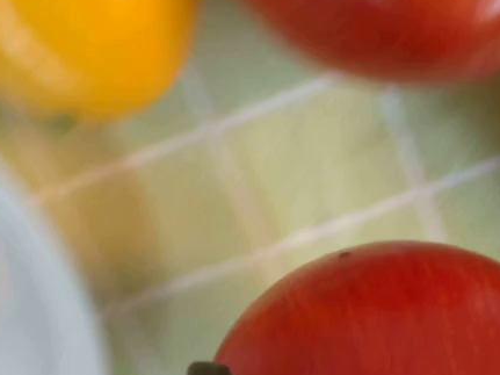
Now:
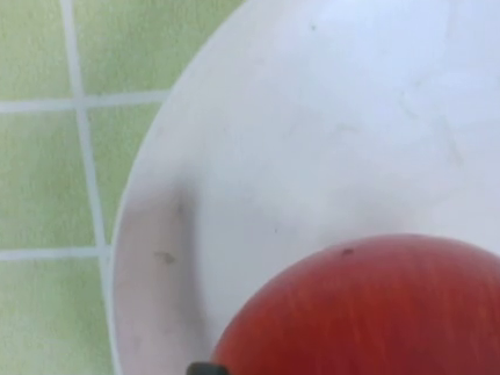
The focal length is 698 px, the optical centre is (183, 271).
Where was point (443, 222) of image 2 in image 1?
out of view
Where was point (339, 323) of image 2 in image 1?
moved
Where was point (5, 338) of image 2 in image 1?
out of view
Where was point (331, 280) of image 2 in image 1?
moved
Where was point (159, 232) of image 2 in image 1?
out of view
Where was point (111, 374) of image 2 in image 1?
out of view
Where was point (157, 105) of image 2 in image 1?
out of view
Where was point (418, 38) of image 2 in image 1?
out of view
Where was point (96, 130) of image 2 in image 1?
out of view
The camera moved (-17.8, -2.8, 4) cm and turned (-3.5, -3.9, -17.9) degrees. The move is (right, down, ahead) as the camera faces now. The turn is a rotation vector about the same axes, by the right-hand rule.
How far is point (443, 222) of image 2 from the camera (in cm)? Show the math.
Same point in image 1: out of view, so can't triangulate
Depth ~ 17.3 cm
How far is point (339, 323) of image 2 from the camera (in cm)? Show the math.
Same point in image 1: it moved, so can't triangulate
Depth ~ 10.2 cm
